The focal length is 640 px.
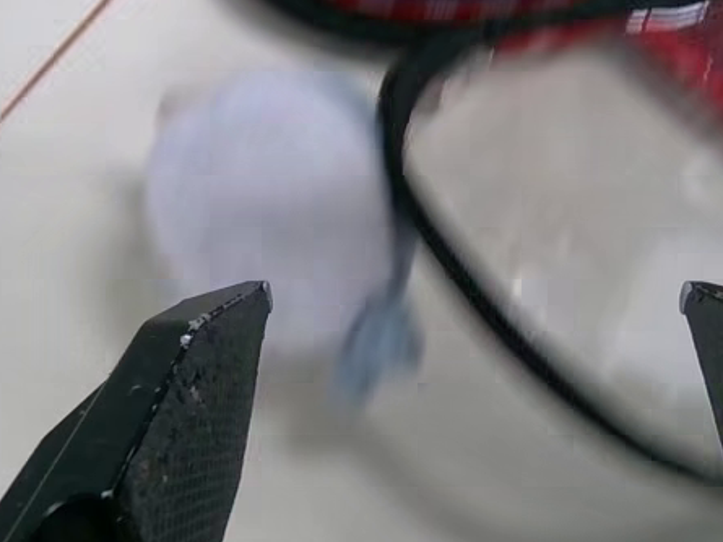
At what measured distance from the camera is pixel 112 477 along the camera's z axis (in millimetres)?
59

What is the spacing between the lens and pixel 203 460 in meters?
0.075

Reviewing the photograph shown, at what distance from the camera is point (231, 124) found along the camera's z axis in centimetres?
14.9

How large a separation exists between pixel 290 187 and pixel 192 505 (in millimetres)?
85

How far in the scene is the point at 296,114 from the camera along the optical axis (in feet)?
0.486

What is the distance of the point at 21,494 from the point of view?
6.0 cm

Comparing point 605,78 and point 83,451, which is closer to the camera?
point 83,451

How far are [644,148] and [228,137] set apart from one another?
154 millimetres

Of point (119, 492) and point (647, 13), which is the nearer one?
point (119, 492)

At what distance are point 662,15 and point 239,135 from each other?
0.186 m

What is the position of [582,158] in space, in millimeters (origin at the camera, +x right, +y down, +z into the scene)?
(78, -40, 222)

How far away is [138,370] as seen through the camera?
2.77 inches

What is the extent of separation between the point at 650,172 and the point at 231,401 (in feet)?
0.616

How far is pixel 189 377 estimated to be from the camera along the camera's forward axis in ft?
0.238

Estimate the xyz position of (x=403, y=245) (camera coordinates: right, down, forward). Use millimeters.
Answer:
(9, -6, 145)

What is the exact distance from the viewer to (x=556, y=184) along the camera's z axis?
217mm

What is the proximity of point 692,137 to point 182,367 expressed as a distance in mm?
219

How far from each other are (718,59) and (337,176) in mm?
180

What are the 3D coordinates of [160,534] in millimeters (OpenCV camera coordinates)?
(-20, 26, 65)

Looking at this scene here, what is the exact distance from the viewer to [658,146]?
0.737 ft
